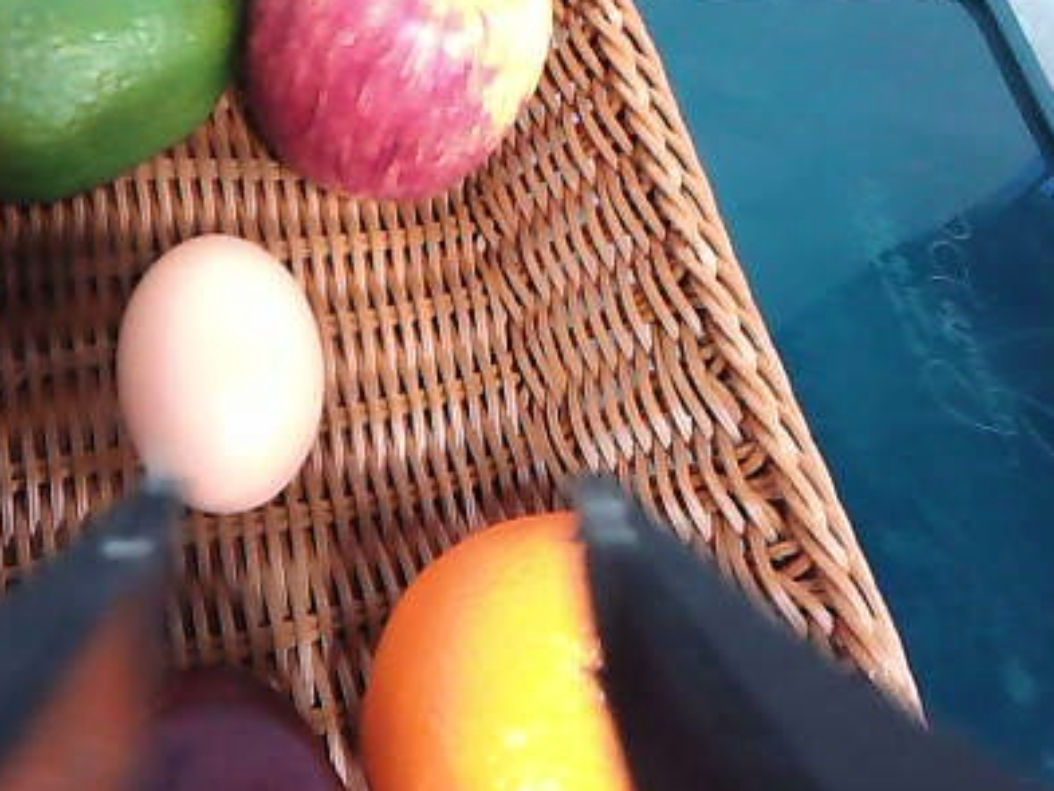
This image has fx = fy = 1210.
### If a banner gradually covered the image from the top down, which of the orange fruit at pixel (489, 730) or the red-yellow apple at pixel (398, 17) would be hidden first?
the red-yellow apple

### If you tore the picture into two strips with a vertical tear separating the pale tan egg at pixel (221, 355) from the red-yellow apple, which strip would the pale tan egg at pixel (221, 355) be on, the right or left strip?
left

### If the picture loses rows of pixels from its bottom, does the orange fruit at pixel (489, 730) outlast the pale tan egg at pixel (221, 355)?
no

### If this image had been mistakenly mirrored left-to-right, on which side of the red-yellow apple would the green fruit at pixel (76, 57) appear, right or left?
right

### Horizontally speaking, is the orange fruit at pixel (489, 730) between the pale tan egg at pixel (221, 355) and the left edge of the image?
no

